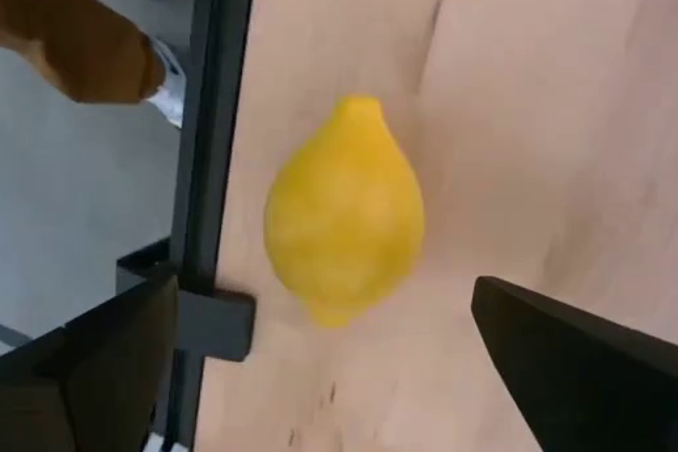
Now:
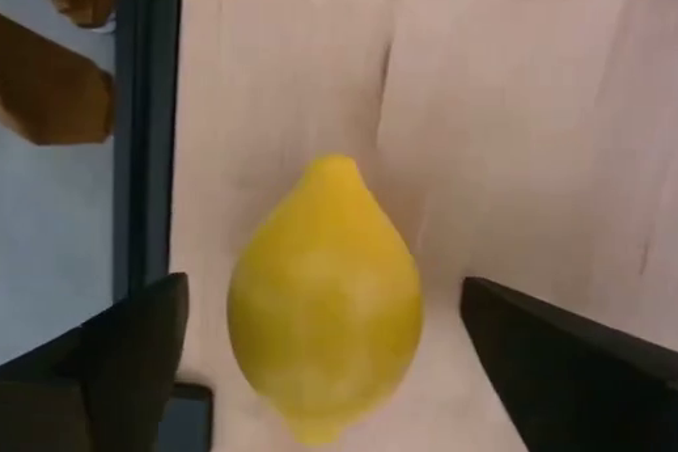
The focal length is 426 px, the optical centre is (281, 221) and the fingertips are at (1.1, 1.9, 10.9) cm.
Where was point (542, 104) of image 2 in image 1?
[566, 60]
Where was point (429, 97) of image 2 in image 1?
[470, 48]
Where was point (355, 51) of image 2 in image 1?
[408, 5]
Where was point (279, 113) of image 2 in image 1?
[337, 57]
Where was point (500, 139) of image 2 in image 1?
[527, 89]
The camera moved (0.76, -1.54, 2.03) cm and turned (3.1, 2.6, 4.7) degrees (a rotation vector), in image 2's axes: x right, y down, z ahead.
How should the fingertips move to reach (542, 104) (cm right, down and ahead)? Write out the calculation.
In image 1: (566, 60)
Lens distortion: small
Without the rotation = (566, 60) rotated by (-3.1, -2.6, -4.7) degrees = (521, 69)
Disparity in y = 69 - 104 = -35 px
Pixels from centre = 69 - 221 = -152 px
Depth = (focal length * move down - pixels from centre * move ahead) / disparity = (426 * (-1.54) - (-152) * 2.03) / (-35) = (-656.04 - (-308.56)) / (-35) = -347.48 / (-35) = 9.9 cm
Right of the camera = (x - centre x) * depth / focal length = (542 - 281) * 9.9 / 426 = 6.1 cm
Down from the camera = (y - centre y) * depth / focal length = (104 - 221) * 9.9 / 426 = -2.7 cm
Offset = (right, down, depth) - fingertips = (6.1, -2.7, 9.9) - (1.1, 1.9, 10.9) = (5.0, -4.6, -1.0) cm
Is that point where the fingertips would close? no
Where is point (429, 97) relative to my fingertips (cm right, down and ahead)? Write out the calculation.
In image 1: (470, 48)
Lens distortion: small, but the shift is too small to rely on once the turn is undone
Depth by eye ~ 9.8 cm
Right of the camera = (x - centre x) * depth / focal length = (429 - 281) * 9.8 / 426 = 3.4 cm
Down from the camera = (y - centre y) * depth / focal length = (97 - 221) * 9.8 / 426 = -2.9 cm
Offset = (right, down, depth) - fingertips = (3.4, -2.9, 9.8) - (1.1, 1.9, 10.9) = (2.3, -4.8, -1.1) cm
Is that point where the fingertips would close? no
